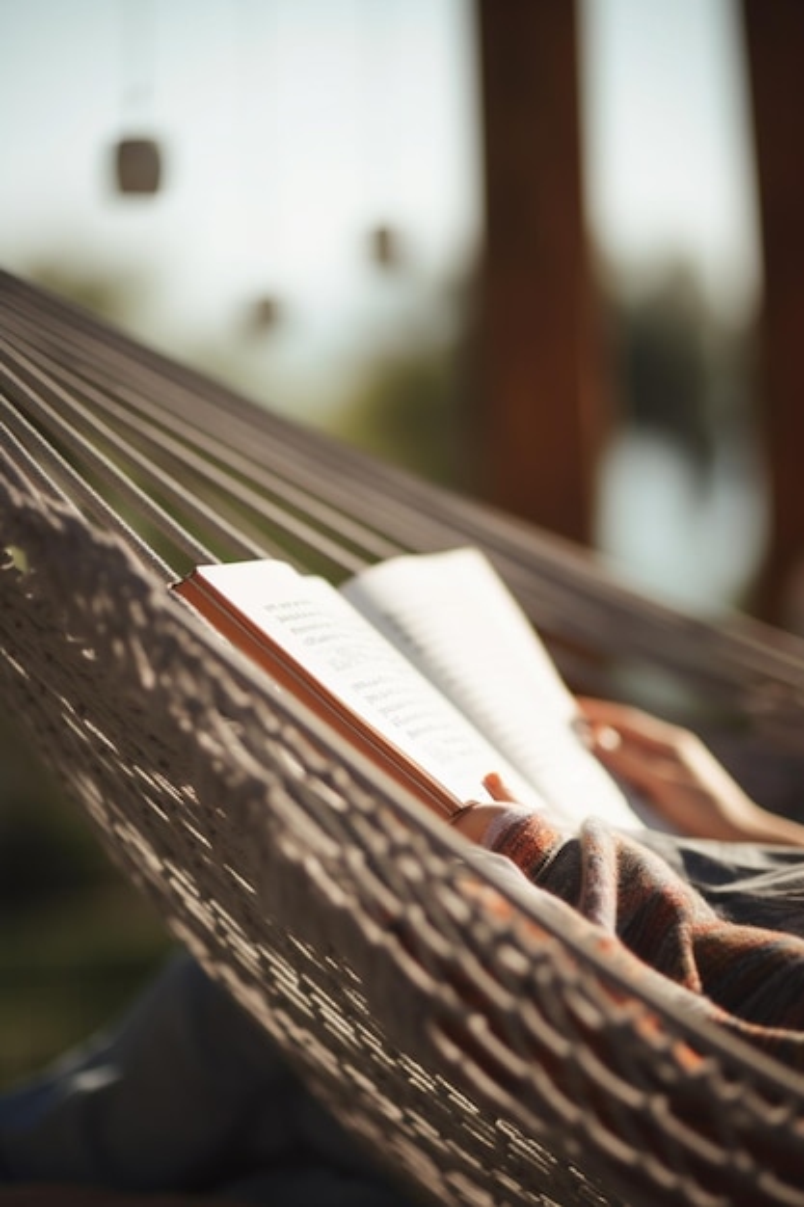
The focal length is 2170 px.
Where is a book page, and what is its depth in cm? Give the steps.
Location: (361, 671)
Edges: (230, 563), (538, 803)
Size in pixels = sqrt((538 - 230)^2 + (803 - 563)^2) = 390 px
Real size ≈ 17.4 cm
Distance from the camera = focal length * real size / size in pixels = 2170 * 17.4 / 390 = 96.8 cm
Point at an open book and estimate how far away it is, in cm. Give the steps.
Location: (421, 675)
Edges: (197, 567), (637, 818)
Size in pixels = sqrt((637 - 197)^2 + (818 - 567)^2) = 507 px
Real size ≈ 23.8 cm
Distance from the camera = focal length * real size / size in pixels = 2170 * 23.8 / 507 = 101.9 cm
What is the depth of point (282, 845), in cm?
85.5
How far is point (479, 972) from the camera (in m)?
0.846
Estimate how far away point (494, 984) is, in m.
0.847
